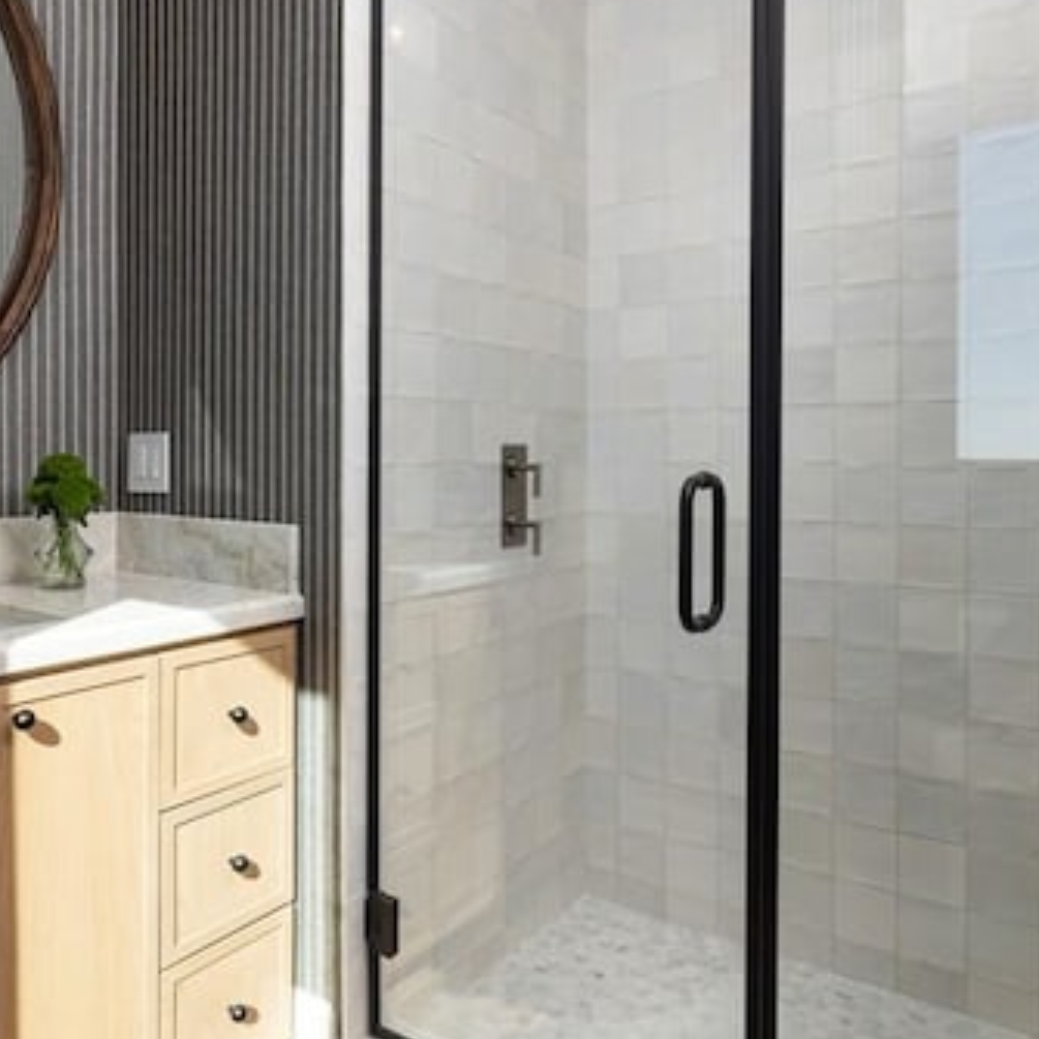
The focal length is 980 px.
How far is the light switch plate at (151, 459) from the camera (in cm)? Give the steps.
Edge pixels: (148, 431), (148, 496)
True size: about 13.5 cm
Size in pixels = 496 - 431 = 65 px
Depth = focal length * true size / size in pixels = 980 * 13.5 / 65 = 203.5 cm
